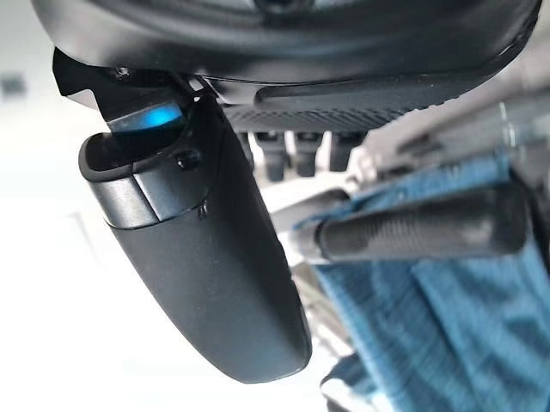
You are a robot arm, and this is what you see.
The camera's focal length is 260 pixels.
(1) Would you say the spot at (222, 253) sits under 140 millimeters away from the camera? Answer yes or no.
Solution: yes
(2) Depth-wise, how much farther is the spot at (467, 245) than the spot at (311, 70)? Roughly is fine.
Solution: 40 millimeters
(3) how far away is the spot at (519, 50) from the camera in this shot
Roughly is fine.
Solution: 63 millimeters
(4) Which one is closer up, the spot at (259, 360) or the spot at (105, 139)?
Solution: the spot at (105, 139)
(5) What's the distance between the spot at (222, 253) and the spot at (467, 245)? Roughly is fine.
Solution: 87 millimeters
(6) If you stretched a string from the spot at (229, 315) straight to the spot at (311, 70), how long would it be? Roughly is fine.
Solution: 65 millimeters
